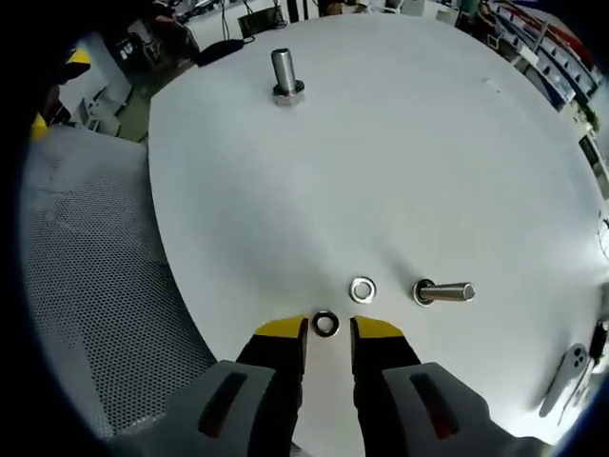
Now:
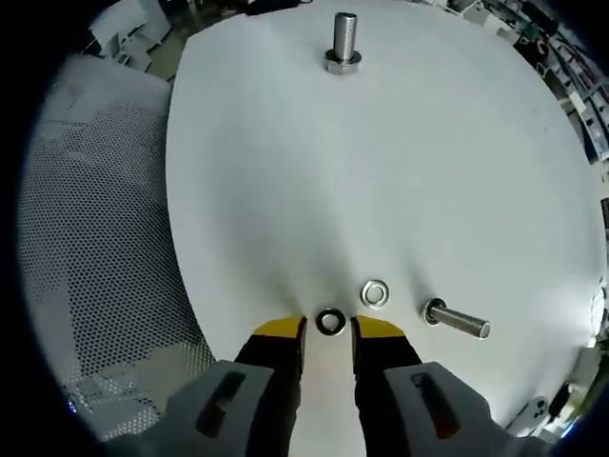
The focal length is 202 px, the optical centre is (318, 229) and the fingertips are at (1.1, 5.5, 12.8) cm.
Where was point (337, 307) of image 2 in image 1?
[330, 309]
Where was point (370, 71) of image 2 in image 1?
[315, 95]
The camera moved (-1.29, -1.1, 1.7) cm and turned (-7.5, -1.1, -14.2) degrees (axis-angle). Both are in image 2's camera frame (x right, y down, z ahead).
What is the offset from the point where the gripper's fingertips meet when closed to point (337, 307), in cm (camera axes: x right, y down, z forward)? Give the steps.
In image 1: (330, 309)
Lens distortion: small
Corrected for the turn = (330, 309) rotated by (7.5, 1.1, 14.2) degrees = (317, 281)
Disparity in y = 281 - 307 = -26 px
Pixels from centre = 281 - 229 = 52 px
Depth = (focal length * move down - pixels from centre * move ahead) / disparity = (202 * (-1.1) - 52 * 1.7) / (-26) = (-222.2 - 88.4) / (-26) = -310.6 / (-26) = 11.9 cm
Right of the camera ≈ 1.2 cm
Down from the camera ≈ 4.9 cm
From the fingertips = (right, down, depth) - fingertips = (1.2, 4.9, 11.9) - (1.1, 5.5, 12.8) = (0.1, -0.6, -0.9) cm
If I closed now, would that point be between the fingertips? yes
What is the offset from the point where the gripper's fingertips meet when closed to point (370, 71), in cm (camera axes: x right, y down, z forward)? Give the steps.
In image 1: (315, 95)
Lens distortion: too large to triangulate
Depth ≈ 15.8 cm
Right of the camera ≈ 5.5 cm
Down from the camera ≈ -16.4 cm
From the fingertips = (right, down, depth) - fingertips = (5.5, -16.4, 15.8) - (1.1, 5.5, 12.8) = (4.4, -21.9, 3.0) cm
If I closed now, would that point be between the fingertips? no
